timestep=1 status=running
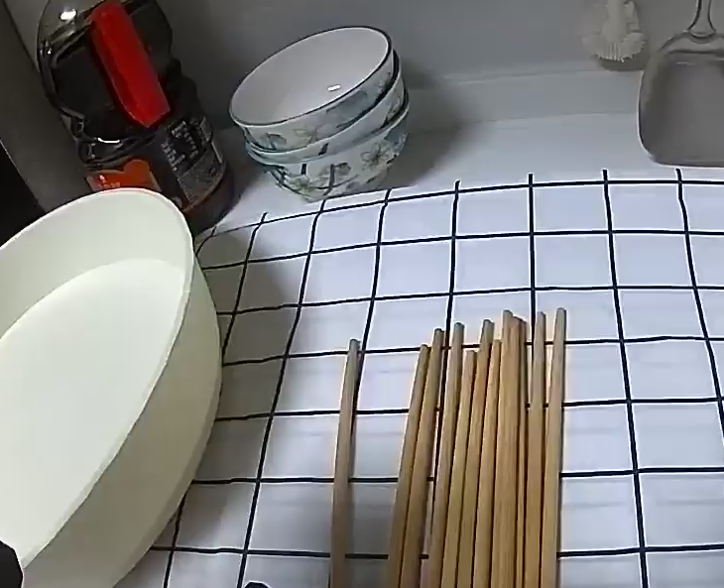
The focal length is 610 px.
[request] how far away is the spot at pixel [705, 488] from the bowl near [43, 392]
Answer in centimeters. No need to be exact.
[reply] approximately 40cm
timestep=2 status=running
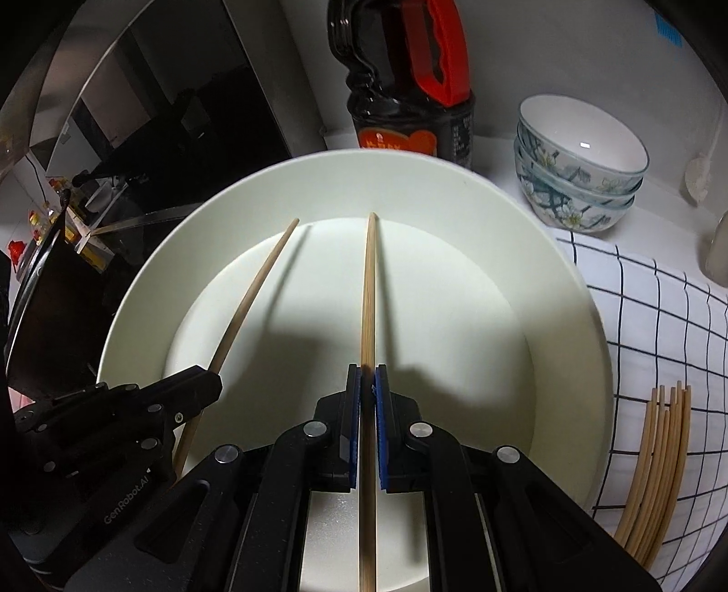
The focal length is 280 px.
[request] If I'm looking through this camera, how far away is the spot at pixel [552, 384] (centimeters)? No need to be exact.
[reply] approximately 11cm
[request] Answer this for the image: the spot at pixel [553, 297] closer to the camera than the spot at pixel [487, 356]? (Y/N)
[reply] Y
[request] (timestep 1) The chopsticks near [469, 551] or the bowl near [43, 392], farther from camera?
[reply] the bowl
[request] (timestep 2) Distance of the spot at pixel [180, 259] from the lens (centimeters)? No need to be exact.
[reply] approximately 19cm
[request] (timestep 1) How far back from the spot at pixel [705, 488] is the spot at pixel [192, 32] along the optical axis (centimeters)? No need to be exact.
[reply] approximately 23cm
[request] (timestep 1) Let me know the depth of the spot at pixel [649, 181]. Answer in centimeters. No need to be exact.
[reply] approximately 35cm
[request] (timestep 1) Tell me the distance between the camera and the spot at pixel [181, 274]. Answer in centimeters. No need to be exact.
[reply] approximately 40cm
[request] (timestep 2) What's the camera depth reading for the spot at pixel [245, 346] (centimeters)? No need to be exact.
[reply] approximately 18cm
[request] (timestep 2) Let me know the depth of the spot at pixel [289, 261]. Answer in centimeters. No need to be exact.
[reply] approximately 20cm
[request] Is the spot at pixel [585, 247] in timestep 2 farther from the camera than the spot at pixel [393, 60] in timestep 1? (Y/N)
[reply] N
